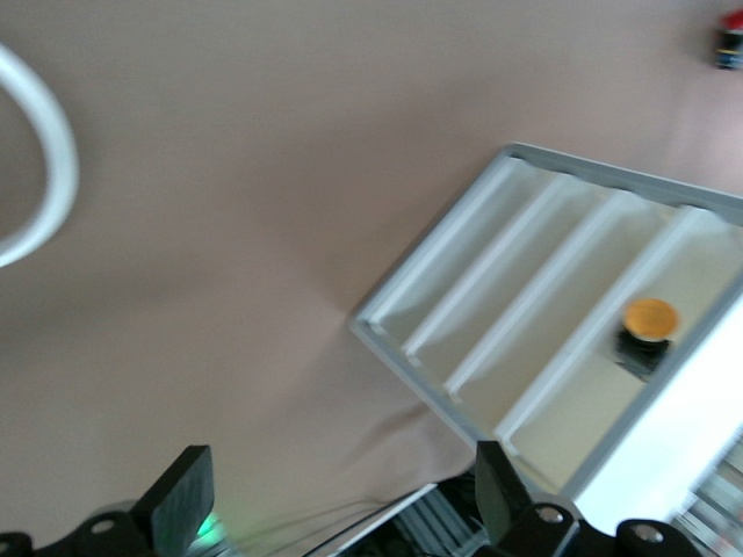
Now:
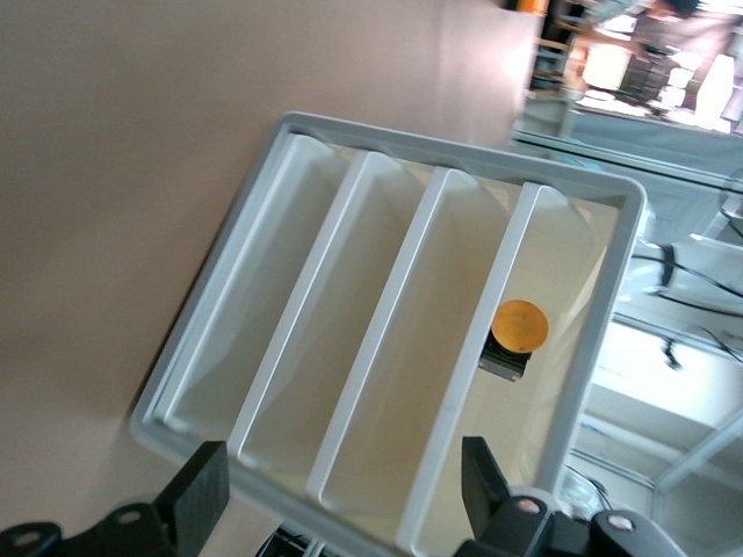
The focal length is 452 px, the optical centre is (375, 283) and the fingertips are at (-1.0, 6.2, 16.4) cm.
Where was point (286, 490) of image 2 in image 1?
[431, 382]
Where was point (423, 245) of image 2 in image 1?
[586, 249]
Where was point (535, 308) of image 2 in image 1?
[671, 307]
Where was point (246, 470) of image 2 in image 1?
[410, 366]
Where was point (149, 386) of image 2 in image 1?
[366, 300]
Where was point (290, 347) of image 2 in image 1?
[461, 306]
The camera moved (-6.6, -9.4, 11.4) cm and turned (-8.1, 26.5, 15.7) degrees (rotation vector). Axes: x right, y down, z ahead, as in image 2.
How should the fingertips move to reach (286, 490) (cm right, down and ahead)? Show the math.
Match in image 1: (431, 382)
Lens distortion: small
With the camera's turn undone = (431, 382) rotated by (8.1, -26.5, -15.7) degrees = (236, 329)
Disparity in y = 329 - 490 = -161 px
Pixels from centre = 329 - 283 = 46 px
Depth = (focal length * move down - pixels from centre * move ahead) / disparity = (452 * (-9.4) - 46 * 11.4) / (-161) = (-4248.8 - 524.4) / (-161) = -4773.2 / (-161) = 29.6 cm
Right of the camera ~ -5.9 cm
Down from the camera ~ 13.7 cm
Offset = (right, down, depth) - fingertips = (-5.9, 13.7, 29.6) - (-1.0, 6.2, 16.4) = (-4.9, 7.5, 13.2) cm
Between the fingers? no
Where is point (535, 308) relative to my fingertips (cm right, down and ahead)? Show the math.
Match in image 1: (671, 307)
Lens distortion: small
With the camera's turn undone = (671, 307) rotated by (8.1, -26.5, -15.7) degrees = (420, 201)
Disparity in x = 420 - 535 = -115 px
Pixels from centre = 420 - 375 = 45 px
Depth = (focal length * move right - pixels from centre * move ahead) / disparity = (452 * (-6.6) - 45 * 11.4) / (-115) = (-2983.2 - 513) / (-115) = -3496.2 / (-115) = 30.4 cm
Right of the camera = (x - centre x) * depth / focal length = (535 - 375) * 30.4 / 452 = 10.8 cm
Down from the camera = (y - centre y) * depth / focal length = (308 - 283) * 30.4 / 452 = 1.7 cm
Offset = (right, down, depth) - fingertips = (10.8, 1.7, 30.4) - (-1.0, 6.2, 16.4) = (11.8, -4.5, 14.0) cm
Between the fingers? no
